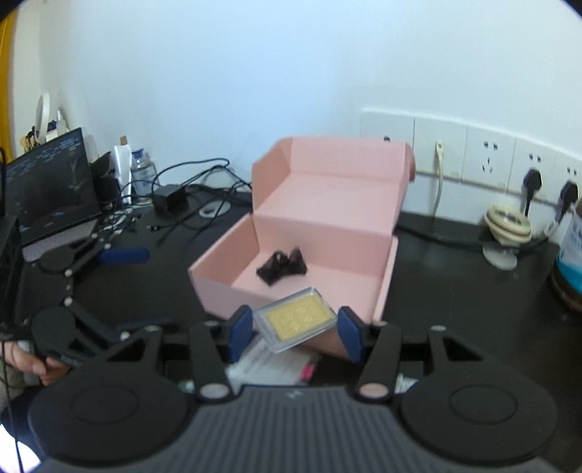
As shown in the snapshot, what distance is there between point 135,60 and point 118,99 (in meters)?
0.149

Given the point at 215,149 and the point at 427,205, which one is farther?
the point at 215,149

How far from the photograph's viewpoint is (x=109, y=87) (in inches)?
22.39

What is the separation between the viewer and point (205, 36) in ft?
1.313

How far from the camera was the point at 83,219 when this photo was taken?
21.79 inches

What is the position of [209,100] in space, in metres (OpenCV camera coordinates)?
(-0.172, -0.306, 0.483)

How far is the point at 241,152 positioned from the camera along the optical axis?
0.521m

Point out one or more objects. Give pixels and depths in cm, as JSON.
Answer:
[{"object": "gold card", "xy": [295, 317], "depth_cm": 14.8}, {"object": "dark hair clip", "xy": [282, 266], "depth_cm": 29.8}]

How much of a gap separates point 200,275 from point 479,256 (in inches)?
13.79

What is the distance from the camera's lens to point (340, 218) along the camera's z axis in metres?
0.292

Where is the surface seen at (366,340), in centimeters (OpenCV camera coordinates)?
(2.7, 3.3, 9.1)

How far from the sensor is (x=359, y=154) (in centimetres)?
33.7

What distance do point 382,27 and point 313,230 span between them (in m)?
0.334

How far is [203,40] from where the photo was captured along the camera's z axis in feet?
1.333

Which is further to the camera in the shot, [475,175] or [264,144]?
[264,144]

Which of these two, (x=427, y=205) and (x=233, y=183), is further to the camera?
(x=233, y=183)

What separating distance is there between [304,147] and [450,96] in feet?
0.798

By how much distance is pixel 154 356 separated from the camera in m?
0.068
